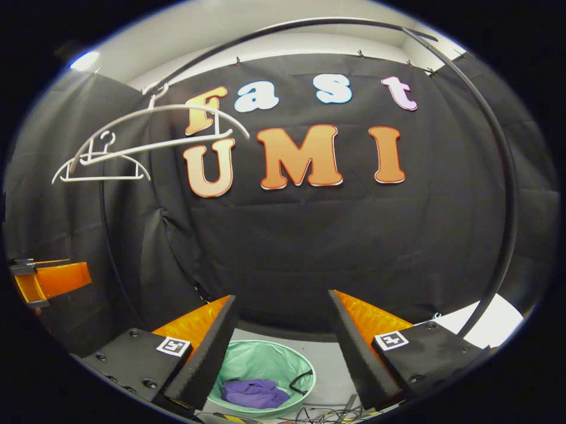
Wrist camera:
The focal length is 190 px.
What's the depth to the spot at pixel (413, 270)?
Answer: In this image, the depth of the spot at pixel (413, 270) is roughly 32.5in.
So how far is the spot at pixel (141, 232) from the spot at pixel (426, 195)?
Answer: The real-world distance between the spot at pixel (141, 232) and the spot at pixel (426, 195) is approximately 59.5in.
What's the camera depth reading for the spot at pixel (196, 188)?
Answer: The camera sees the spot at pixel (196, 188) at a depth of 36.4in.
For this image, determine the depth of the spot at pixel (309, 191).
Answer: The distance between the lens and the spot at pixel (309, 191) is 32.7in.
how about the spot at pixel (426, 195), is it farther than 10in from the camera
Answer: Yes
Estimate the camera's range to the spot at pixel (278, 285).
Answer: The distance from the camera to the spot at pixel (278, 285) is 36.9in.
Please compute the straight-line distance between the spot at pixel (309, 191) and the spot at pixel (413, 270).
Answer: As the crow flies, the spot at pixel (309, 191) to the spot at pixel (413, 270) is 30.2in.
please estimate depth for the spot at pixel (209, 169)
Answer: Measured from the camera, the spot at pixel (209, 169) is 35.3in away.
